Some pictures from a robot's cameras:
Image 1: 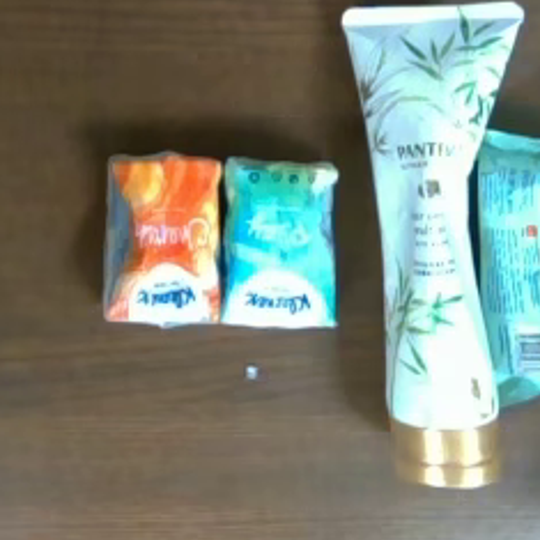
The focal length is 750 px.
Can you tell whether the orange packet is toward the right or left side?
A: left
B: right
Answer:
A
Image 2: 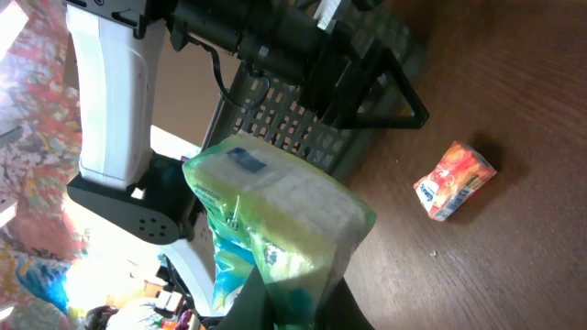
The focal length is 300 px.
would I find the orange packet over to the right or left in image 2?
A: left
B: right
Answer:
B
